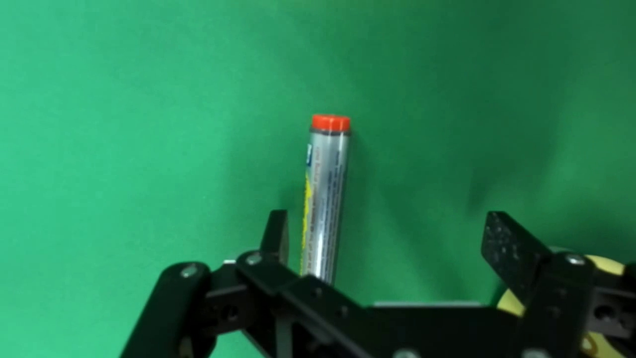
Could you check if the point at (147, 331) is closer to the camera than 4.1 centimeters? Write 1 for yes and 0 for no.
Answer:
0
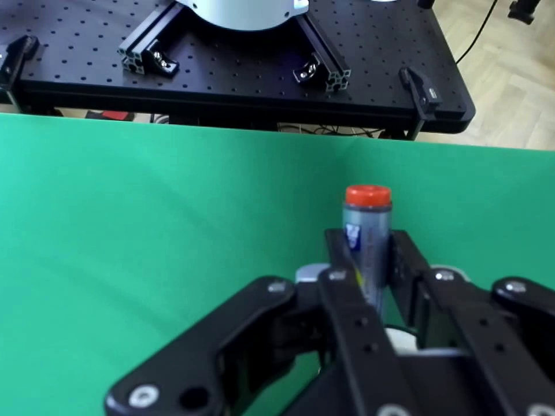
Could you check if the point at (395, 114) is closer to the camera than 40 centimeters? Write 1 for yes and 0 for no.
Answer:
0
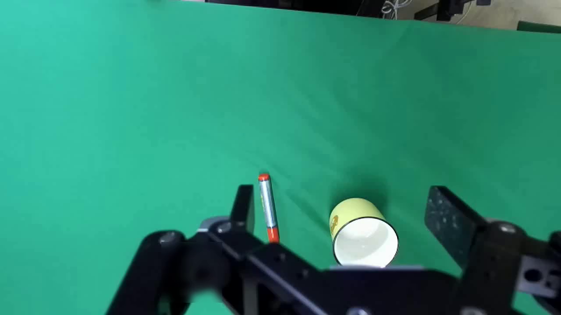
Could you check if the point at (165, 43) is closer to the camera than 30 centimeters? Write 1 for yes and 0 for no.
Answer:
0
